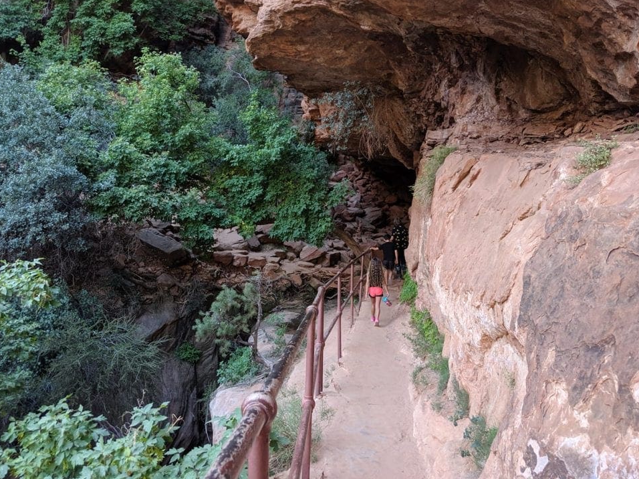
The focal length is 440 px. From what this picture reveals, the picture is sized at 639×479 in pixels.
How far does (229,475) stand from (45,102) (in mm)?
9603

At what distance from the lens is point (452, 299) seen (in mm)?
4235

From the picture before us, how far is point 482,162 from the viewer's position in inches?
200

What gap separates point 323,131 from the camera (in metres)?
11.7

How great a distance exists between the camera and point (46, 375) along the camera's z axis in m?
7.41

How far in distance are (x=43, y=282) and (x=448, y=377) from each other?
4124mm

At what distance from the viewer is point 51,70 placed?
10409 mm

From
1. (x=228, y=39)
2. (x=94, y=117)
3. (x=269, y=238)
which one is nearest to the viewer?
(x=94, y=117)

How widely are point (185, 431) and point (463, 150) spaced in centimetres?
750

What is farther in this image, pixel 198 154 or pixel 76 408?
pixel 198 154

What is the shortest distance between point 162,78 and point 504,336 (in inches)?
367

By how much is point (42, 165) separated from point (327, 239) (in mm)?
8540

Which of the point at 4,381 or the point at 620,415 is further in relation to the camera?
the point at 4,381

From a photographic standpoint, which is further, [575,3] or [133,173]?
[133,173]

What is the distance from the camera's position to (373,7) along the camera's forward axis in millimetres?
5858

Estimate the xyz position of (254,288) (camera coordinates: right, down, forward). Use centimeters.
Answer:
(-140, 105, 946)

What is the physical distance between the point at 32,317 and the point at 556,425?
811 centimetres

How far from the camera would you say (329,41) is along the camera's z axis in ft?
23.4

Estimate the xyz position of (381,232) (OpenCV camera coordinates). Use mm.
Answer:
(2260, -264, 15967)

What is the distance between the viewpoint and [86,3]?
16282mm

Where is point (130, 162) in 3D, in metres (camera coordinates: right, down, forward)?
(-3.70, -1.51, 8.64)

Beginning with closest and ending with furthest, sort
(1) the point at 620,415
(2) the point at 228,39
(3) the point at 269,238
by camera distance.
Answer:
(1) the point at 620,415
(3) the point at 269,238
(2) the point at 228,39

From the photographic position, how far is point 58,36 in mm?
16124
